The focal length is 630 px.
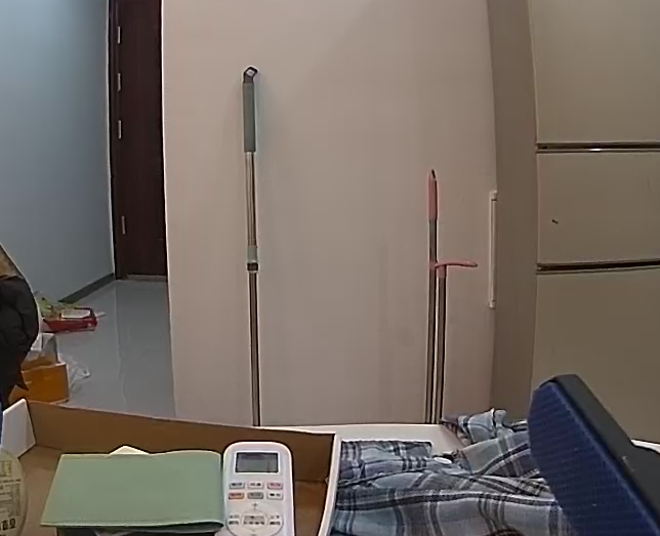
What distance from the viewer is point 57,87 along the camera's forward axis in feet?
11.609

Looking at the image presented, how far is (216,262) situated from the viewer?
1786mm

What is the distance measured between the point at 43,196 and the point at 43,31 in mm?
997

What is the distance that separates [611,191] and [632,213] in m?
0.071

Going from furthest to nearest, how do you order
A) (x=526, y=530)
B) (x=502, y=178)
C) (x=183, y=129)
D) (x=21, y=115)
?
(x=21, y=115) > (x=183, y=129) > (x=502, y=178) > (x=526, y=530)

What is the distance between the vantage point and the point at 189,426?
41.8 centimetres

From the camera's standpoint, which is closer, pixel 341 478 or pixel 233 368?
pixel 341 478

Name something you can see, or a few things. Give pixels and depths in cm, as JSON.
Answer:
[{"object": "white remote control", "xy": [258, 521], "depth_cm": 30.8}]

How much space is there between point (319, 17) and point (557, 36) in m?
0.734

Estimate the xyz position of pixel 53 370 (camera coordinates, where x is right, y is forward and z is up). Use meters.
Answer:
(-1.039, 2.225, -0.413)

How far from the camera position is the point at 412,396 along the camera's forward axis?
1.811 meters

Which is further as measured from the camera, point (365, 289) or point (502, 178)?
point (365, 289)

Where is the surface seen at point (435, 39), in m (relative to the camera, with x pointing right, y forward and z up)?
(0.302, 1.651, 0.624)

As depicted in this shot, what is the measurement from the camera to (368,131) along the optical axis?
5.592 ft

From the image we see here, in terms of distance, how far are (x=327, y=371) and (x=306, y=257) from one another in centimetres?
33.8

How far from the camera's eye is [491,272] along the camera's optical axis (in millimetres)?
1742

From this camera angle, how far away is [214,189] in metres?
1.753

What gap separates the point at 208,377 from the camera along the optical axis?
184.4 centimetres
